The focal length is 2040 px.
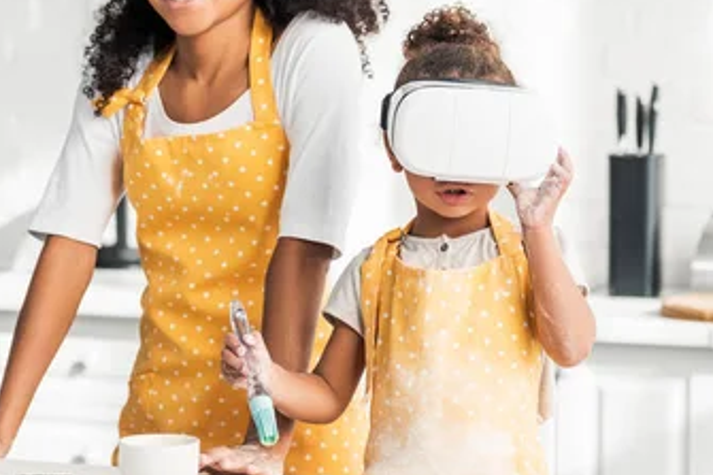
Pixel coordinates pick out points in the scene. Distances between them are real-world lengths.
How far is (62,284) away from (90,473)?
1.38 feet

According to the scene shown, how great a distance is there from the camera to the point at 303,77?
2573 mm

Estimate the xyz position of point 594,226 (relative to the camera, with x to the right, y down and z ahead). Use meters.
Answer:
(0.50, -0.02, 4.28)

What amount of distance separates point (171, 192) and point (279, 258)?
184mm

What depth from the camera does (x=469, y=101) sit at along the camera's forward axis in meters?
2.10

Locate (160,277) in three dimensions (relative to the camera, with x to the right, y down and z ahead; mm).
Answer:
(-255, 53, 2662)

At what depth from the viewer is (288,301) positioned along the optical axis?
253 centimetres

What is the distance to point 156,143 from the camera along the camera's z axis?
8.57ft

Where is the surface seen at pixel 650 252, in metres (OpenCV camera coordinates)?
(0.58, 0.03, 4.04)

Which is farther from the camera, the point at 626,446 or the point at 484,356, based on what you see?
the point at 626,446

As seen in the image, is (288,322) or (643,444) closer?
(288,322)

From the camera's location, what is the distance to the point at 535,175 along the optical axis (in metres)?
2.12

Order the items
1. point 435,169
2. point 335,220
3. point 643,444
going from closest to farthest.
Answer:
1. point 435,169
2. point 335,220
3. point 643,444

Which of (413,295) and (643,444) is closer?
(413,295)

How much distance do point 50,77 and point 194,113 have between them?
85.0 inches

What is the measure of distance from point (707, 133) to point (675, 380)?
0.67 meters

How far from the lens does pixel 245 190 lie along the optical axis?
2599 millimetres

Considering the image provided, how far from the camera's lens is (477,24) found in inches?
101

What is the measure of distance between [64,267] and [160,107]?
9.9 inches

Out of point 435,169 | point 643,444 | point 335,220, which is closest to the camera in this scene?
point 435,169

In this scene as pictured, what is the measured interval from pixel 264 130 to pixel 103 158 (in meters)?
0.25

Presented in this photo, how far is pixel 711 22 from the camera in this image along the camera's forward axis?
13.6 feet

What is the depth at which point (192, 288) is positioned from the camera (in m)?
2.63
